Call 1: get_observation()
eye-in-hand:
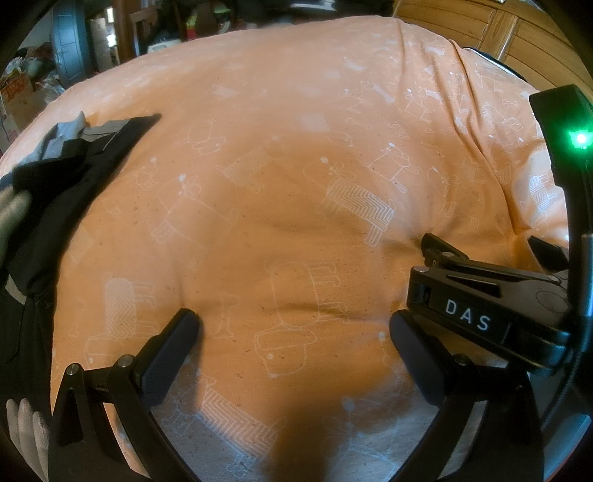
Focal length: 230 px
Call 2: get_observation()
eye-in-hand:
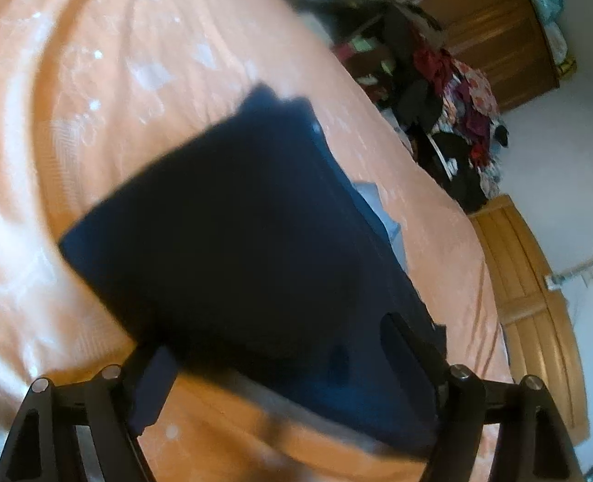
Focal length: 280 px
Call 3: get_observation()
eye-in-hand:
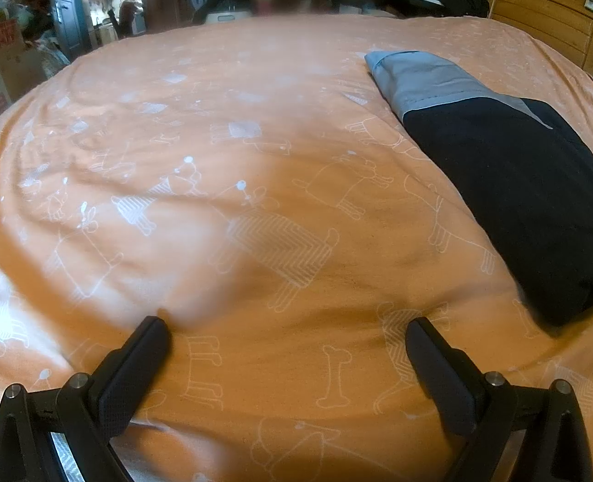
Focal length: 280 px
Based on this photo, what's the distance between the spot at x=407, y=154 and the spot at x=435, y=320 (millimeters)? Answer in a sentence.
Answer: The spot at x=435, y=320 lies at a distance from the spot at x=407, y=154 of about 119 mm.
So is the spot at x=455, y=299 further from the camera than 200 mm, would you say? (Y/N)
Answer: N.
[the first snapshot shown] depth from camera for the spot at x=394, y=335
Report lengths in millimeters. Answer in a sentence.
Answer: The camera sees the spot at x=394, y=335 at a depth of 102 mm.
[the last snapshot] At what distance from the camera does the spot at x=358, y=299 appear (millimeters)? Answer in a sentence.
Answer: The spot at x=358, y=299 has a depth from the camera of 107 mm.
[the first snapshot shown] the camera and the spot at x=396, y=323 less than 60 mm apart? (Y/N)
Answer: N.
